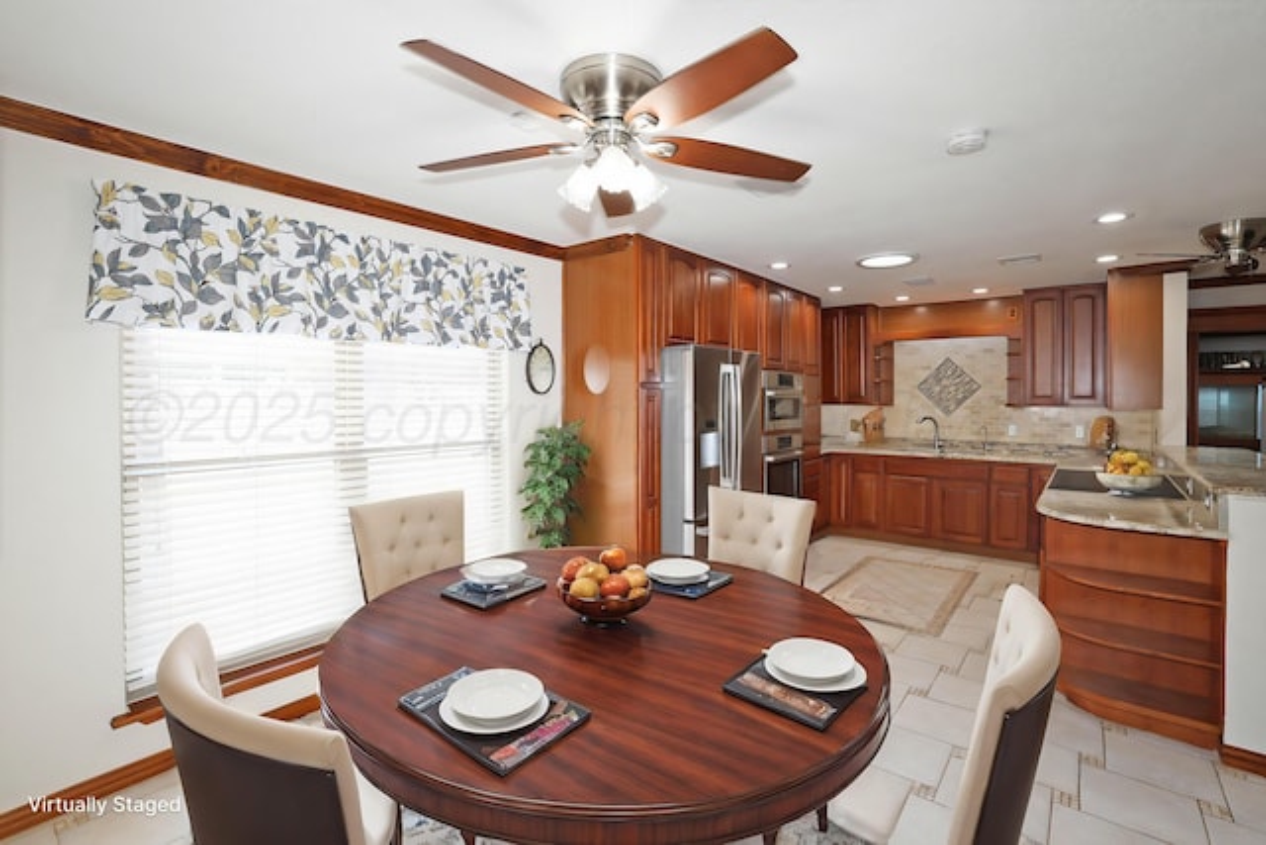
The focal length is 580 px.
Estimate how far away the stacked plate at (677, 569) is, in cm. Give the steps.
Endpoints: (645, 570), (710, 570)
Physical size ≈ 22.7 cm
Apparent size = 710 - 645 = 65 px
Depth = focal length * physical size / apparent size = 580 * 22.7 / 65 = 202.6 cm
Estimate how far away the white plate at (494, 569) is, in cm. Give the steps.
Endpoints: (460, 570), (527, 570)
Physical size ≈ 22.6 cm
Apparent size = 527 - 460 = 67 px
Depth = focal length * physical size / apparent size = 580 * 22.6 / 67 = 195.6 cm
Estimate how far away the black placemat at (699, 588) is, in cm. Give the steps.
Endpoints: (654, 590), (732, 577)
Physical size ≈ 26.5 cm
Apparent size = sqrt((732 - 654)^2 + (590 - 577)^2) = 79 px
Depth = focal length * physical size / apparent size = 580 * 26.5 / 79 = 194.6 cm
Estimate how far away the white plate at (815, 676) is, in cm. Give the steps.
Endpoints: (766, 672), (867, 675)
Physical size ≈ 21.9 cm
Apparent size = sqrt((867 - 766)^2 + (675 - 672)^2) = 101 px
Depth = focal length * physical size / apparent size = 580 * 21.9 / 101 = 125.8 cm
